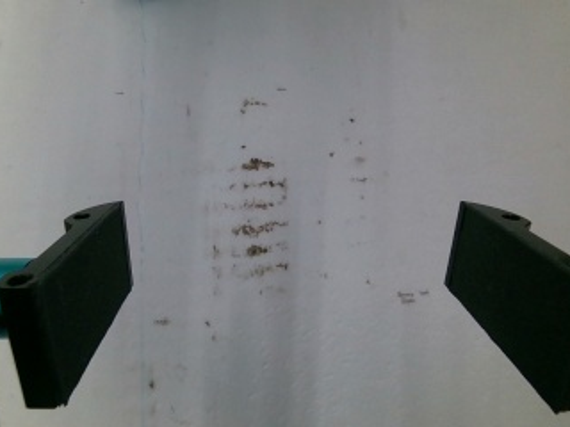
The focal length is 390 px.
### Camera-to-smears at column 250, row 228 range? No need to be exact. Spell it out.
Two hundred three millimetres

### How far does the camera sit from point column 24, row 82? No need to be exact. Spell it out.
Two hundred two millimetres

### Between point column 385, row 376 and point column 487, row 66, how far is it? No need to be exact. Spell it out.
One hundred seventy-four millimetres

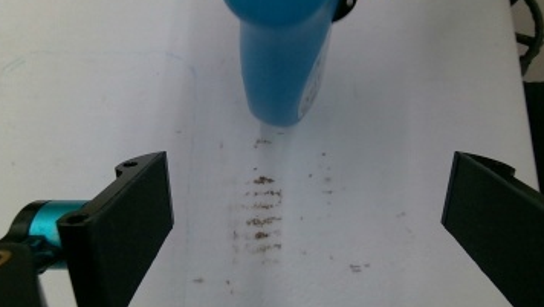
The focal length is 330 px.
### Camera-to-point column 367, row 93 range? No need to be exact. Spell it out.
Two hundred ninety-nine millimetres

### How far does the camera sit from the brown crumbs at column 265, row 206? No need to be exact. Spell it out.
Two hundred seventy-five millimetres

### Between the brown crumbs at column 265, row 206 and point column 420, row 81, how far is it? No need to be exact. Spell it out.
One hundred eighty-two millimetres

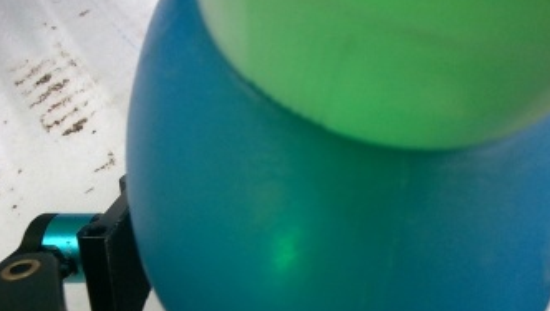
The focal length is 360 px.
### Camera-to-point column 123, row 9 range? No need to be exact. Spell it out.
Two hundred fifty-nine millimetres

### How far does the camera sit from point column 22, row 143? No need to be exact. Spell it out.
Two hundred nine millimetres

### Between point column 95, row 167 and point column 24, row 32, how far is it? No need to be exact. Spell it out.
One hundred twenty-five millimetres

